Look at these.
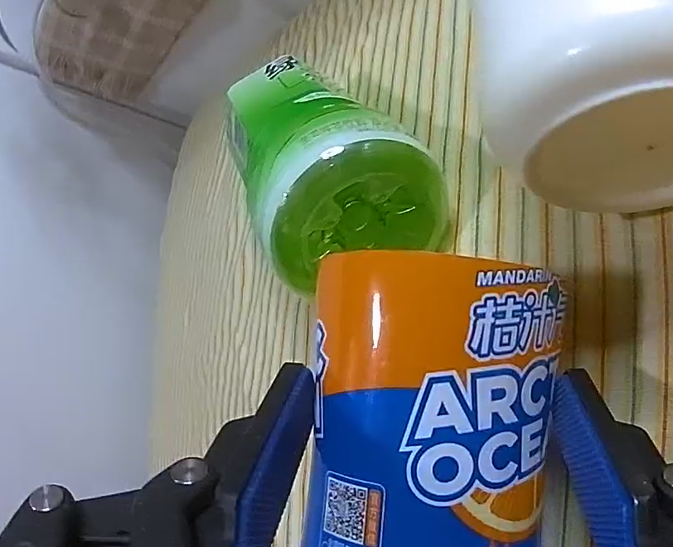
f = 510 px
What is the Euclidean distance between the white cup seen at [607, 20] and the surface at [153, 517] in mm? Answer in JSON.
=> {"answer_mm": 110}
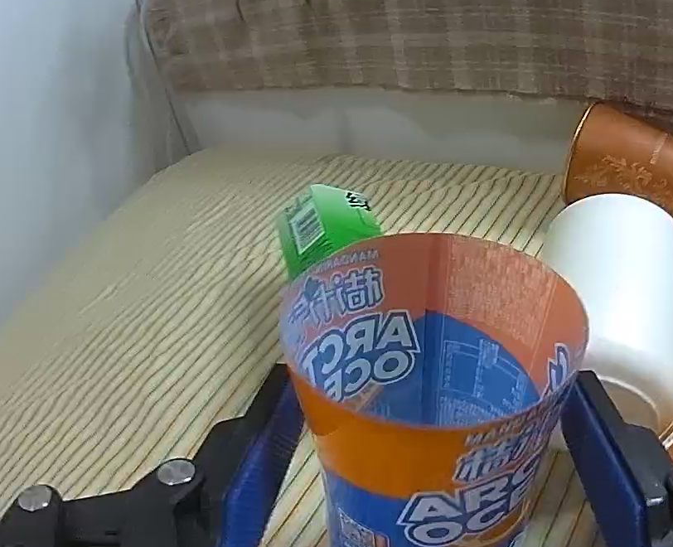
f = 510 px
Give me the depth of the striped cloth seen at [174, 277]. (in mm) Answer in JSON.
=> {"answer_mm": 370}
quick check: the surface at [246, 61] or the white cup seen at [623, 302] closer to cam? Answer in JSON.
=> {"answer": "white cup seen at [623, 302]"}
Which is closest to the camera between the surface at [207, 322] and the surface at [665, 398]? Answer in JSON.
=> {"answer": "surface at [665, 398]"}
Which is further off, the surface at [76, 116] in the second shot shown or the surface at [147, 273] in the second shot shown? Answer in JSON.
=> {"answer": "surface at [76, 116] in the second shot shown"}
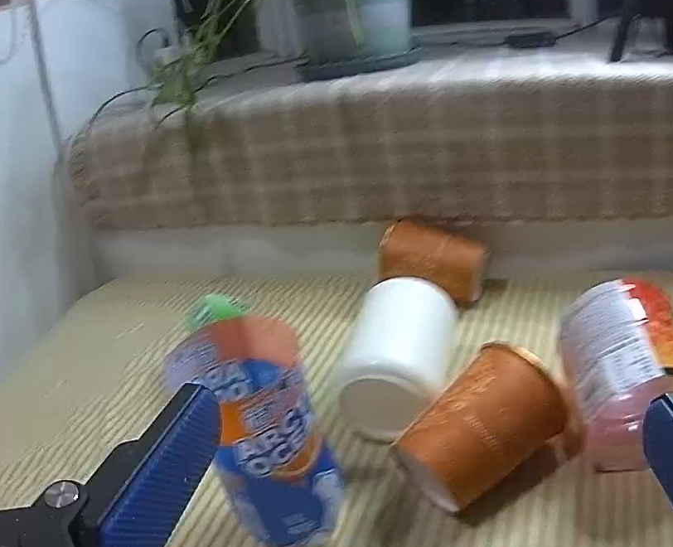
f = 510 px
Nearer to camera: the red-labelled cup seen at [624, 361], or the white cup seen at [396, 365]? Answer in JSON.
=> {"answer": "red-labelled cup"}
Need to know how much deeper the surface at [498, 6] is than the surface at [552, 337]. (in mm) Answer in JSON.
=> {"answer_mm": 656}
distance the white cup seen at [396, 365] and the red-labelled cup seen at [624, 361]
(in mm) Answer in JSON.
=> {"answer_mm": 131}
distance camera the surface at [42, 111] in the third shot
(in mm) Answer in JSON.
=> {"answer_mm": 582}
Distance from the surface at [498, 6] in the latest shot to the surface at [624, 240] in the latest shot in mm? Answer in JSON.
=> {"answer_mm": 871}
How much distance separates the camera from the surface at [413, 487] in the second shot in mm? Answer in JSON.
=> {"answer_mm": 94}
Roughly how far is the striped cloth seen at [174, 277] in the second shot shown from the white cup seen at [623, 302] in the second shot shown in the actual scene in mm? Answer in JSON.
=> {"answer_mm": 305}
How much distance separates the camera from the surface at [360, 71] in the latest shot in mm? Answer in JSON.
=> {"answer_mm": 517}
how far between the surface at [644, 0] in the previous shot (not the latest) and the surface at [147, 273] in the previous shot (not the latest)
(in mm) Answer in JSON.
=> {"answer_mm": 399}
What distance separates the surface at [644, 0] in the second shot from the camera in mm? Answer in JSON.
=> {"answer_mm": 234}
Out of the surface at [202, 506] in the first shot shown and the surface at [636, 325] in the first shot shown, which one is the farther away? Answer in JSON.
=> {"answer": "surface at [636, 325] in the first shot shown"}
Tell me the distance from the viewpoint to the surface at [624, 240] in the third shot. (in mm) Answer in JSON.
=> {"answer_mm": 420}
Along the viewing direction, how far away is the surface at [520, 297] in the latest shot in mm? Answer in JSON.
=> {"answer_mm": 443}
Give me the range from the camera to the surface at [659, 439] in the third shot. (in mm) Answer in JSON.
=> {"answer_mm": 90}
